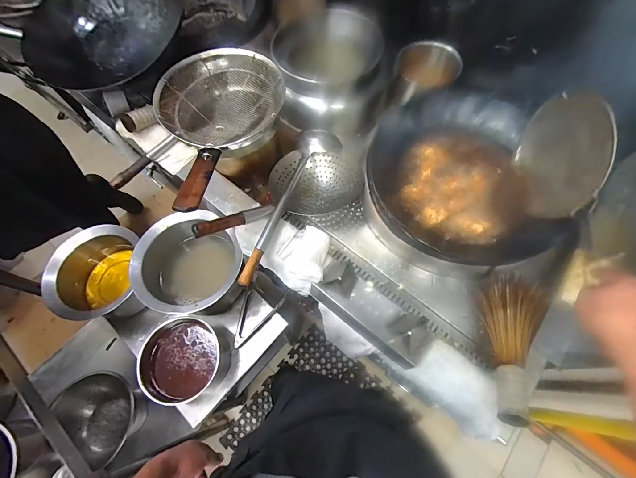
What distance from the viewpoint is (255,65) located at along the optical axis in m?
0.654

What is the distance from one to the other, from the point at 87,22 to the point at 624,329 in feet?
4.008

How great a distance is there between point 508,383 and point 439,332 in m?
0.163

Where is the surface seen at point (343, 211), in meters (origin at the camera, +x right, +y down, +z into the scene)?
(0.067, -0.072, 0.784)

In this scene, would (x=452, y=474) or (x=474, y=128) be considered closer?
(x=474, y=128)

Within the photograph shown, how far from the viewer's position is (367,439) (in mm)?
1277

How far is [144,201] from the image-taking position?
1626 mm

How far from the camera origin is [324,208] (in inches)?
30.82

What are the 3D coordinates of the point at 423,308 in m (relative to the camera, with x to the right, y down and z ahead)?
(0.252, 0.166, 0.709)

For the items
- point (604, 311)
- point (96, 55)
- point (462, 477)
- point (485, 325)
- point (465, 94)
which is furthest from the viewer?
point (462, 477)

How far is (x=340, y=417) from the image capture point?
1.286 metres

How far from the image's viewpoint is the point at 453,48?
805 millimetres

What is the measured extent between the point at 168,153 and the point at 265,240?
0.377 m

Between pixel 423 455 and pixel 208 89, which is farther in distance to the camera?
pixel 423 455

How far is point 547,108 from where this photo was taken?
1.987 ft

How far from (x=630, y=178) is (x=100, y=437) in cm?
163.6

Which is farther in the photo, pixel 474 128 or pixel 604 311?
pixel 474 128

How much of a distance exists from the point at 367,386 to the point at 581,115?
3.959 feet

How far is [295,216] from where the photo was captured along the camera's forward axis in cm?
79.8

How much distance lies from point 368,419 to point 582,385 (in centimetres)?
94.7

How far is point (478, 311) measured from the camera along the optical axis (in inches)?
27.06

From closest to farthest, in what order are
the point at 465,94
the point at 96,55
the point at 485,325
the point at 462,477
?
1. the point at 485,325
2. the point at 465,94
3. the point at 96,55
4. the point at 462,477

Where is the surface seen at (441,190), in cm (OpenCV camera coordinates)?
(28.7, -11.2, 68.8)
